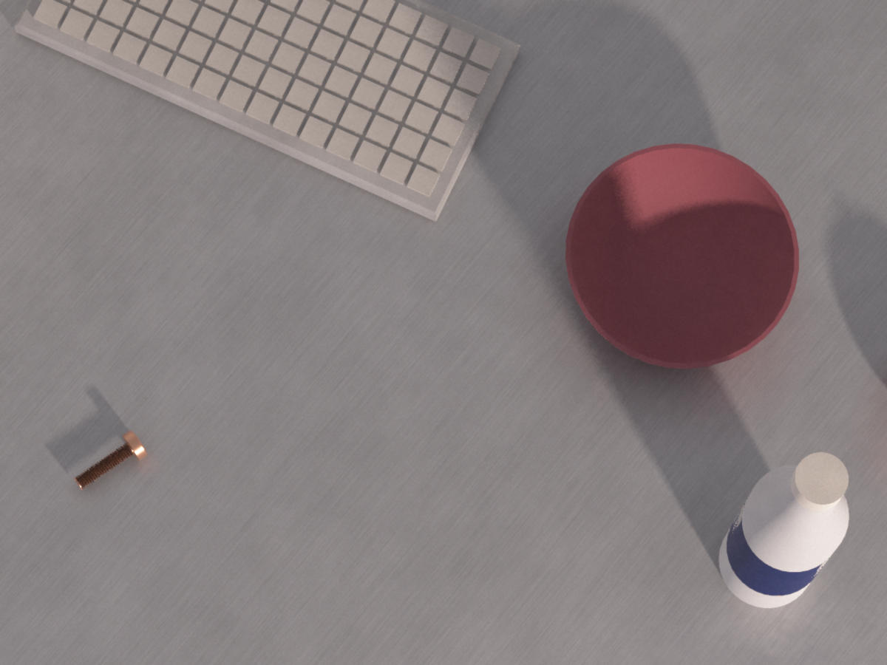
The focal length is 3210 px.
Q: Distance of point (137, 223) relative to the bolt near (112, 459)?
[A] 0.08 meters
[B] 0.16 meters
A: [B] 0.16 meters
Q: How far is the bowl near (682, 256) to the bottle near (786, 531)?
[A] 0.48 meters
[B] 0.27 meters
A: [B] 0.27 meters
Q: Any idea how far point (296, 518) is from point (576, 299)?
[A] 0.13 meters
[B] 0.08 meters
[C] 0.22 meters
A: [C] 0.22 meters
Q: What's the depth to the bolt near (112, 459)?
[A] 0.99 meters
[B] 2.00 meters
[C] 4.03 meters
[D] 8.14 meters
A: [B] 2.00 meters
